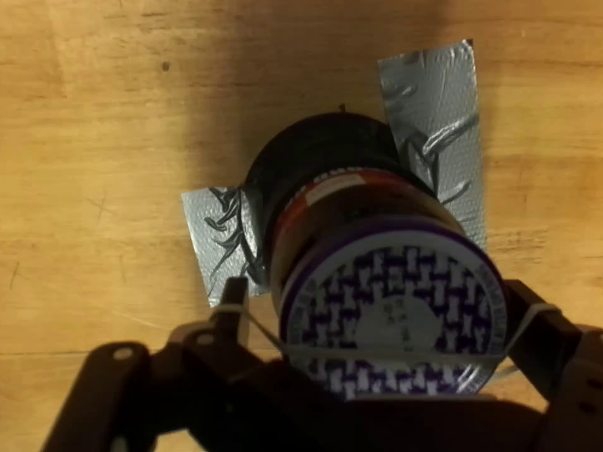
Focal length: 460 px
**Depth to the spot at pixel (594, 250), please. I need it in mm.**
Around 276 millimeters.

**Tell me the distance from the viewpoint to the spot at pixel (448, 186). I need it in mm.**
I'd say 257 millimeters.

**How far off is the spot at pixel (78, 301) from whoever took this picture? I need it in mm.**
The depth is 271 millimeters.

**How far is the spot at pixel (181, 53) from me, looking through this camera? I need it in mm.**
Somewhere near 229 millimeters.

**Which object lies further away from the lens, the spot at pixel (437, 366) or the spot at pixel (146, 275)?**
The spot at pixel (146, 275), it's more distant.

